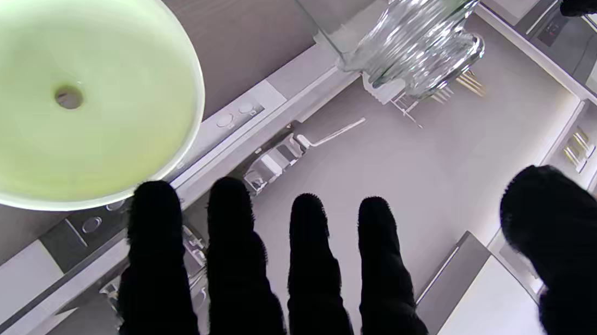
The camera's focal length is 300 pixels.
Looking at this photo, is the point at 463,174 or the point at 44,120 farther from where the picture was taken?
Looks like the point at 463,174.
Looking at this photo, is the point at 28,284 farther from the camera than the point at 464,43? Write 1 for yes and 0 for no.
1
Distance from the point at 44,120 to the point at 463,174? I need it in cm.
Roughly 55.6 centimetres in a straight line.
